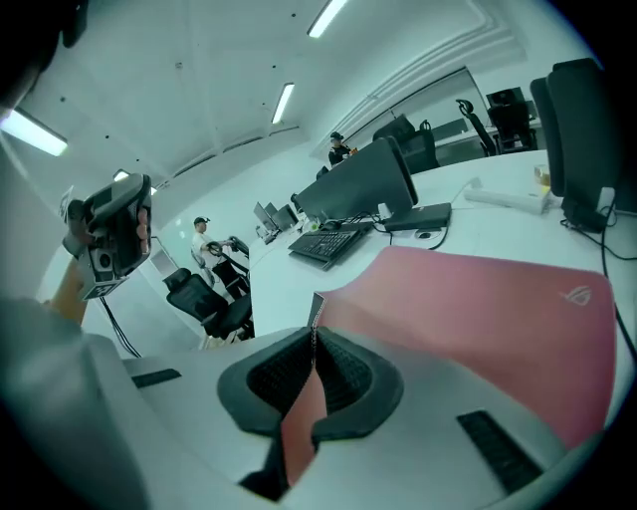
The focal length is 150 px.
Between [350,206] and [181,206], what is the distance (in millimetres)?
3946

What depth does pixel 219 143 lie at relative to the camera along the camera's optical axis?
9.095ft

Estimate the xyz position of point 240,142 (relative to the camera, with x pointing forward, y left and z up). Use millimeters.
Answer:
(3289, 2090, 2962)

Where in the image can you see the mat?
[478,299]

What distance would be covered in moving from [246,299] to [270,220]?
921 mm

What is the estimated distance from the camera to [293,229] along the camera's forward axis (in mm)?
1538

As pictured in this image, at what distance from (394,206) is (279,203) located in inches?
149.16

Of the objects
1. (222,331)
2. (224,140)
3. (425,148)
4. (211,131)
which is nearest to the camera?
(425,148)

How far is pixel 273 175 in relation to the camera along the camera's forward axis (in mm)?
3773

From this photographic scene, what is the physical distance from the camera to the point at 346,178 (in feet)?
1.813

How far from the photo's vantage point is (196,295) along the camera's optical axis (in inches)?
52.81

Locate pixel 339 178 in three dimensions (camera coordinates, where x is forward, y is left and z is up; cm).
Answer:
(58.2, -9.4, 30.2)

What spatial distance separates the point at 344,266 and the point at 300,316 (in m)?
0.178

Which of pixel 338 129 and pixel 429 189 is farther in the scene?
pixel 338 129

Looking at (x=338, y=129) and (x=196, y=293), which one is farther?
(x=338, y=129)

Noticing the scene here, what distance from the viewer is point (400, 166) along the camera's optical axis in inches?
14.49

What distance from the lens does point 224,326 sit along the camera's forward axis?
3.845ft

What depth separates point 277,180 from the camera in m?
3.827
